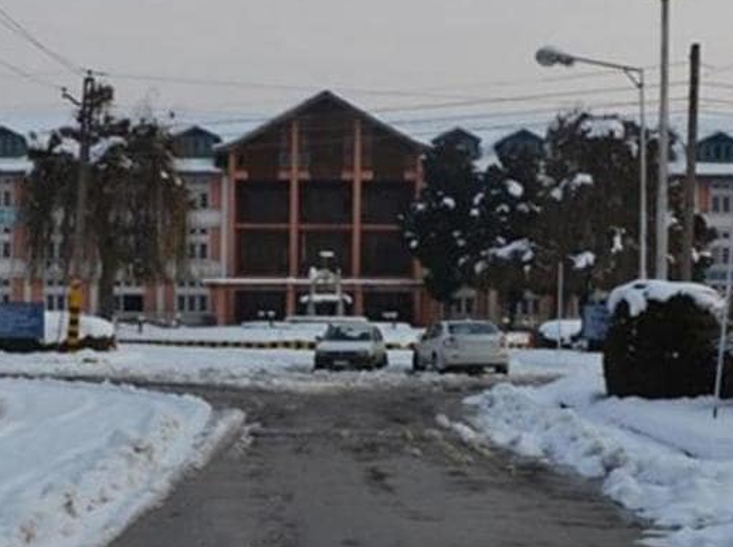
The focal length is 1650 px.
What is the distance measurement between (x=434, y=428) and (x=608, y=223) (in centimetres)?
4726

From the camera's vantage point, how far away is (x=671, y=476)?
1579 centimetres

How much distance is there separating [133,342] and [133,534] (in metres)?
56.7

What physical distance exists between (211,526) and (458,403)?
18.0m

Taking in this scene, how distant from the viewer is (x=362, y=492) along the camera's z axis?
15.7m

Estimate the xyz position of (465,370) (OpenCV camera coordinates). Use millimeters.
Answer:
(2764, 2705, 45992)

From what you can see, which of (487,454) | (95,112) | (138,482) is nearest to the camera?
(138,482)

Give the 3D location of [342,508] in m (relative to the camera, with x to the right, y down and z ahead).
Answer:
(-0.21, 2.05, 14.43)

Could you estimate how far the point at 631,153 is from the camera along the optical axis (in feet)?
231

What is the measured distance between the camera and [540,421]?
24248 mm

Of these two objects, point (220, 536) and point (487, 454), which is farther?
point (487, 454)

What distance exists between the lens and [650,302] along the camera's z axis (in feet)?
85.7

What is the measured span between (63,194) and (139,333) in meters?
12.9

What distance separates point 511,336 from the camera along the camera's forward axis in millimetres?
73585

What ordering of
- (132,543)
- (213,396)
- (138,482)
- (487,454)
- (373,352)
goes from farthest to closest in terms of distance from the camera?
1. (373,352)
2. (213,396)
3. (487,454)
4. (138,482)
5. (132,543)

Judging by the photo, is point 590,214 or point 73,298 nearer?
point 73,298

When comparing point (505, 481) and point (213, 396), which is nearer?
point (505, 481)

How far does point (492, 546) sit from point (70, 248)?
188 feet

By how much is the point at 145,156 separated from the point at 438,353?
2614cm

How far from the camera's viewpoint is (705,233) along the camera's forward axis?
76350 mm

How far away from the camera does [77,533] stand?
40.5 ft

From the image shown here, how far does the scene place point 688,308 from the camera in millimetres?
25905

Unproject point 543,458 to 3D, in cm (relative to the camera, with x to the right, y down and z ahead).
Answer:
(210, 219, 1960)
